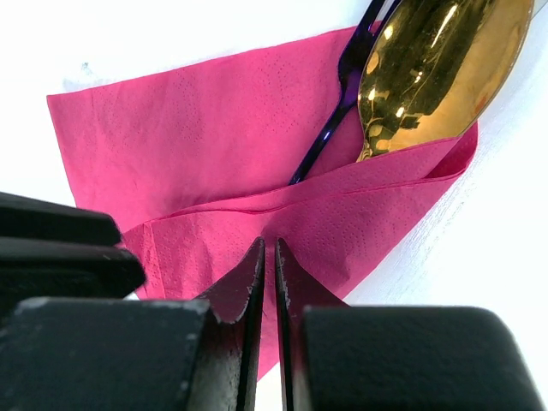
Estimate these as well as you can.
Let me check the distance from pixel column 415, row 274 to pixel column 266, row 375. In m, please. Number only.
0.078

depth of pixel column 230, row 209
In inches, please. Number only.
5.9

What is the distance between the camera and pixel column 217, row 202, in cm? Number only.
15.3

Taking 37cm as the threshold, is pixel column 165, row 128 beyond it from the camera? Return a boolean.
False

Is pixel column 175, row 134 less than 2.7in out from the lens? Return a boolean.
False

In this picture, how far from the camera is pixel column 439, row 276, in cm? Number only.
13.6

